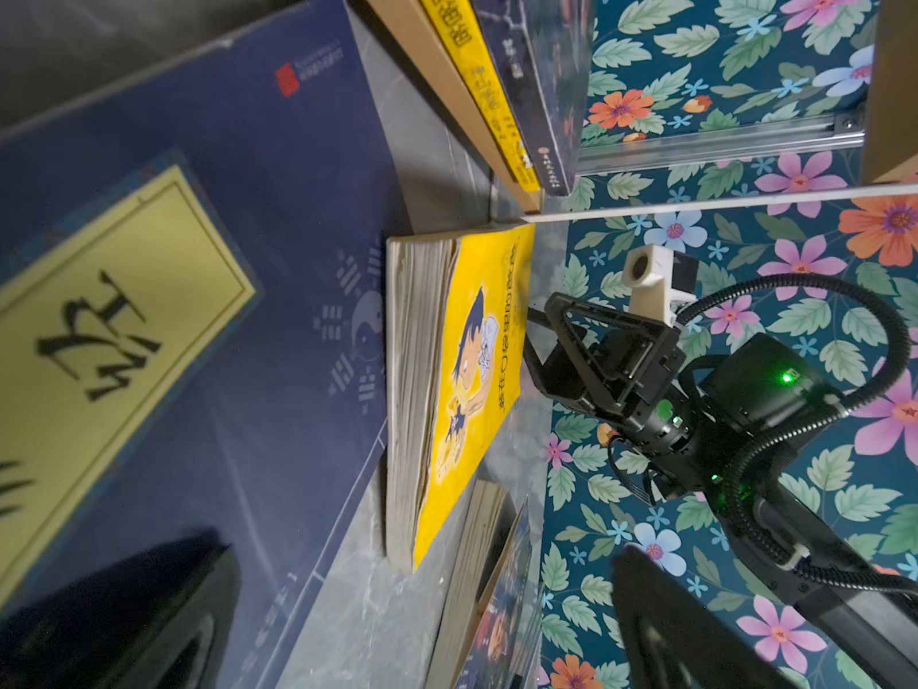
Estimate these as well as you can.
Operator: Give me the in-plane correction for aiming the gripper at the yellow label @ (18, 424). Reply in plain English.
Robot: 5.5 centimetres left and 5.6 centimetres up.
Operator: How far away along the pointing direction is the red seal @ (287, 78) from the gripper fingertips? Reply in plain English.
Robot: Roughly 5.0 centimetres.
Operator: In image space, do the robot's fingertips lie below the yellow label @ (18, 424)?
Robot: Yes.
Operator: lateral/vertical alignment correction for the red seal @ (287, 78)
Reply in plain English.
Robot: I'd say 3.3 centimetres left and 10.1 centimetres up.
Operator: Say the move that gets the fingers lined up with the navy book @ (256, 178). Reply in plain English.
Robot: Needs 3.8 centimetres left and 8.1 centimetres up to point at the navy book @ (256, 178).
